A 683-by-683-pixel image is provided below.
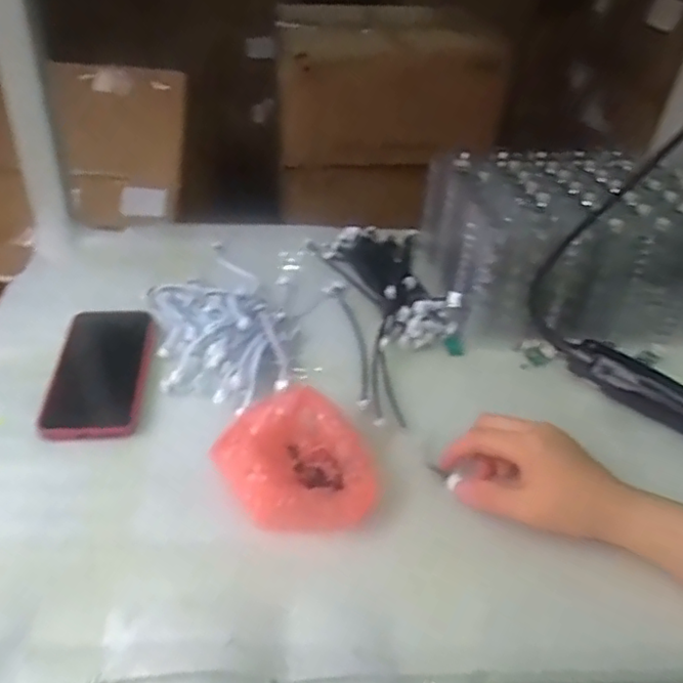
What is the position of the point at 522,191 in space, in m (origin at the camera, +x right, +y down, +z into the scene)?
(0.186, -0.155, 0.659)

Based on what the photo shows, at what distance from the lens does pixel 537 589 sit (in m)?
0.426

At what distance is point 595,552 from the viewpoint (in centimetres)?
44.7

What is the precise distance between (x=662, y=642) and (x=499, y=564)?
0.345 feet

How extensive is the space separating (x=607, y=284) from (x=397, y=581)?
37.2 centimetres

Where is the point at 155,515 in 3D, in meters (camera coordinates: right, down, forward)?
(-0.136, 0.126, 0.440)

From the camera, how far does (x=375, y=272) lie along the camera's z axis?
71.1cm

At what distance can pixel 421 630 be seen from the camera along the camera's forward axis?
39.8cm

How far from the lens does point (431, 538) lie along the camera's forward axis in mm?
440

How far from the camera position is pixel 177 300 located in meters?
0.631

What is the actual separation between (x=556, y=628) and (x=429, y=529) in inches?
3.87

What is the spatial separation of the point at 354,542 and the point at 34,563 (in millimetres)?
217

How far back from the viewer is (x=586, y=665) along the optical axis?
39.5 cm

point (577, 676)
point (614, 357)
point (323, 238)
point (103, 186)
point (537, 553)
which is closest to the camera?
point (577, 676)

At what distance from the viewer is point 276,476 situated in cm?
43.9

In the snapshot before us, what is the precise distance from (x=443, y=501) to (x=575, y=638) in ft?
0.389

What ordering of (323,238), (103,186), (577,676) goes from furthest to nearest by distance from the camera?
(103,186) > (323,238) > (577,676)

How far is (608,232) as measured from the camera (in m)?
0.597

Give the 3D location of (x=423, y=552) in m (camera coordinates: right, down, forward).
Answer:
(0.056, 0.146, 0.432)

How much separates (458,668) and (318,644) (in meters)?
0.087

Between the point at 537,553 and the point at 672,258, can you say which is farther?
the point at 672,258

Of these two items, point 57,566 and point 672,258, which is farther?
point 672,258

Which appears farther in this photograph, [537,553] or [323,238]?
[323,238]
